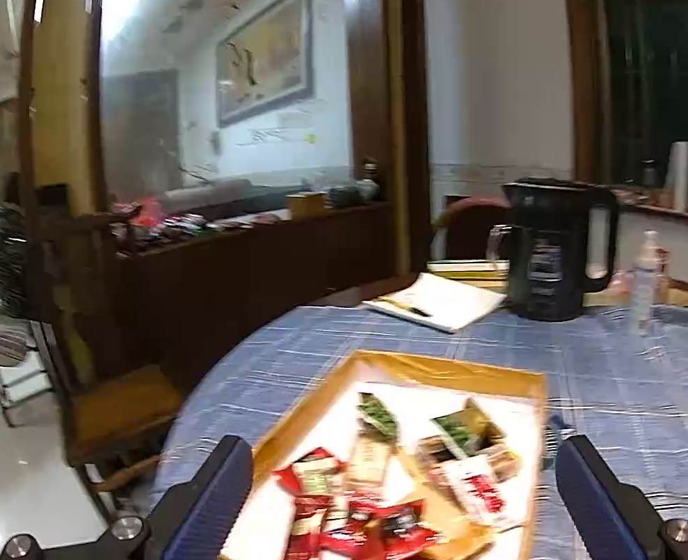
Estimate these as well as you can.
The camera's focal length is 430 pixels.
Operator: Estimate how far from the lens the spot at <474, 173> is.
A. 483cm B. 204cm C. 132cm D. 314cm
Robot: B
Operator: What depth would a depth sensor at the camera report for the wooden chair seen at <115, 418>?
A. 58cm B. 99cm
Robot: B
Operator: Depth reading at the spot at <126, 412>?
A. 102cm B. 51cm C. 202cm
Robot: A
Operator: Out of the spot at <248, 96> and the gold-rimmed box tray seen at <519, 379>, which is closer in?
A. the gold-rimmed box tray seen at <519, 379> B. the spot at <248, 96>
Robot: A
